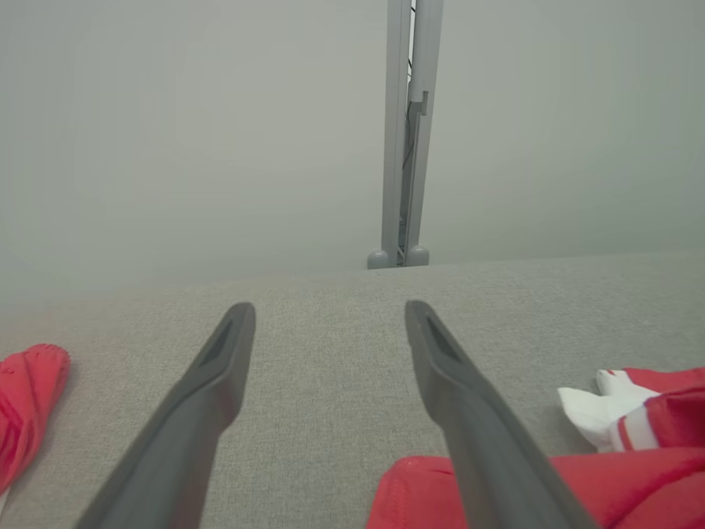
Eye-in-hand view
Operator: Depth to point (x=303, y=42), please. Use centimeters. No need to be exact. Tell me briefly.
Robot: About 53cm.
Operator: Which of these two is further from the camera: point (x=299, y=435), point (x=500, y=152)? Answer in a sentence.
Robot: Point (x=500, y=152) is the more distant one.
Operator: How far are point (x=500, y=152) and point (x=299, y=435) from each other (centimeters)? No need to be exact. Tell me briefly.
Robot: Around 57cm, point to point.
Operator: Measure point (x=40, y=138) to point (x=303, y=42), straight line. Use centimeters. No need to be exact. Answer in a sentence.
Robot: It comes to 43cm.
